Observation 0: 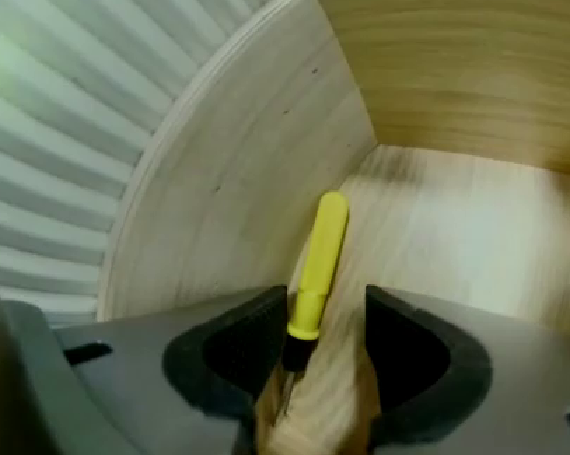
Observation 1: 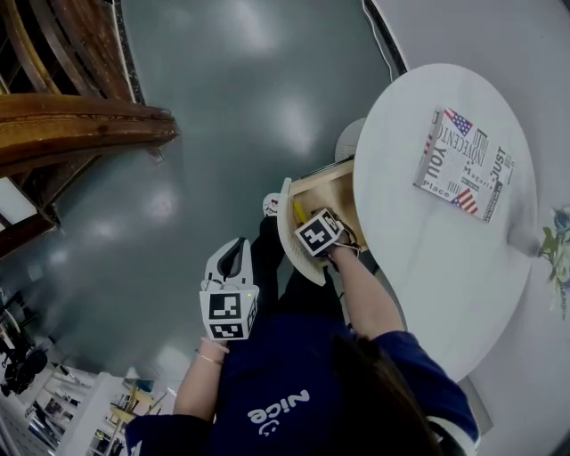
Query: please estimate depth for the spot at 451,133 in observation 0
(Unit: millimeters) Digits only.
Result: 78
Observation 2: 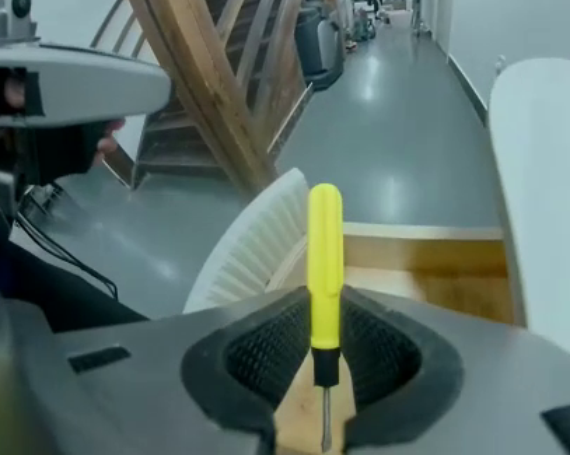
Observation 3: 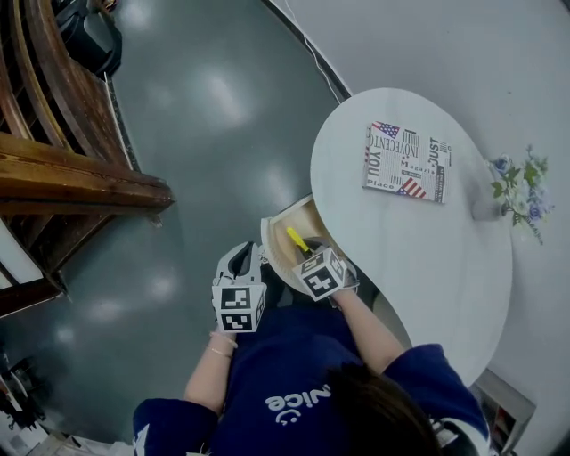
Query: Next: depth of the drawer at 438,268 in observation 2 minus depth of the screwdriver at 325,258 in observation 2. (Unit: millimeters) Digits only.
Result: 115
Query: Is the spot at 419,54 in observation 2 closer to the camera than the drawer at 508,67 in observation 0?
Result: no
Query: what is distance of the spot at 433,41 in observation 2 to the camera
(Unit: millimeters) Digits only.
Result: 1634
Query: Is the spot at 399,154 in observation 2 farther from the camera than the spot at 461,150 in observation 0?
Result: yes
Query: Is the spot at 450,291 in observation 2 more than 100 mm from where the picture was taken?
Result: yes
